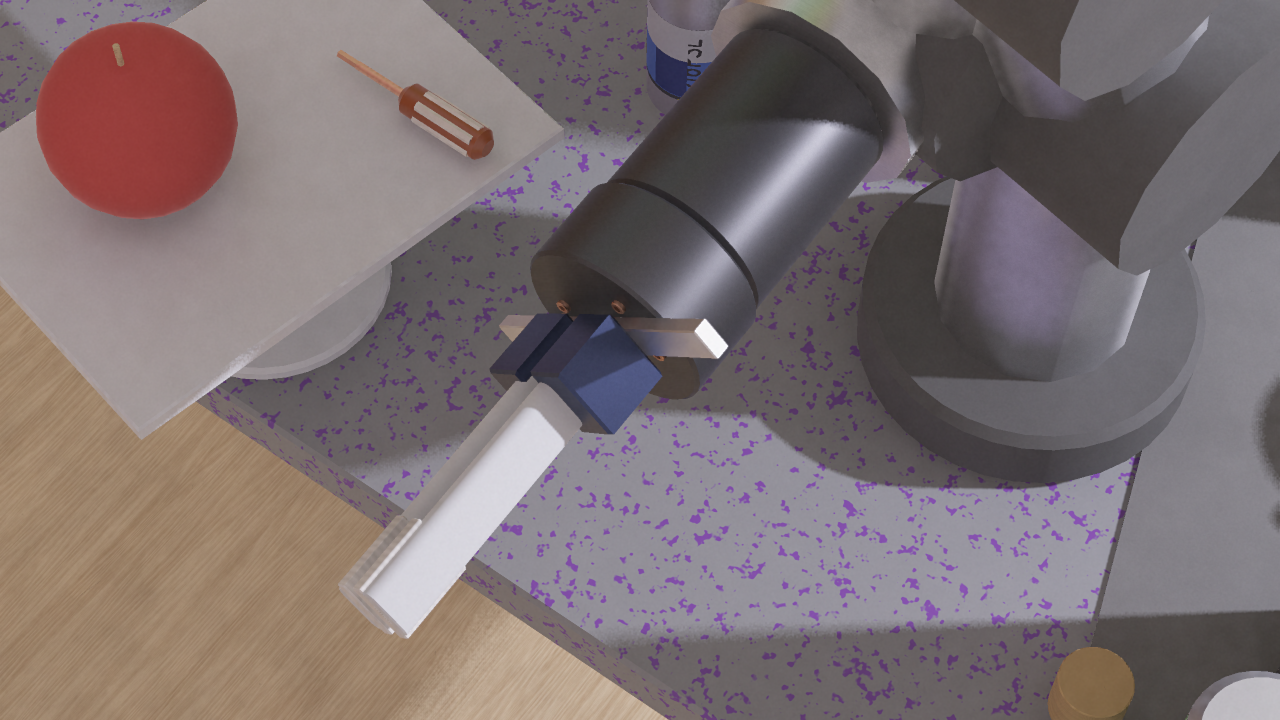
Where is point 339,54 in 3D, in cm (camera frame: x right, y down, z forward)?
(-12.1, -12.3, 94.2)

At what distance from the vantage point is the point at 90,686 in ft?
6.094

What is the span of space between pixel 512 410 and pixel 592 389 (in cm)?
3.0

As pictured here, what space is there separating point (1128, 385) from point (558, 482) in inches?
9.10

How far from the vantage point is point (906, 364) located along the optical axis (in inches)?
36.91

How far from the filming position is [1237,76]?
29.60 inches

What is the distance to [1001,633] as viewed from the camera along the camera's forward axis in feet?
3.008

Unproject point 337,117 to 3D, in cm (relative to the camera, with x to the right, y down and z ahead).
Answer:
(-12.1, -9.7, 93.7)

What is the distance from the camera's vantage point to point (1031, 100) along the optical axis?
0.771 meters

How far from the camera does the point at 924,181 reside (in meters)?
1.029

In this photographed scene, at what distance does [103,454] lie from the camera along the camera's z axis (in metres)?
1.966

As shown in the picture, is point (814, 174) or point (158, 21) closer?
point (814, 174)

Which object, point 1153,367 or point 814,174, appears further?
point 1153,367

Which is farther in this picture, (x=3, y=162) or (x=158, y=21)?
(x=158, y=21)

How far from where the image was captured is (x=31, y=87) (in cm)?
105.3

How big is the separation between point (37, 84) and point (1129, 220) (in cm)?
52.0

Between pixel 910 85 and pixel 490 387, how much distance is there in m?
0.275
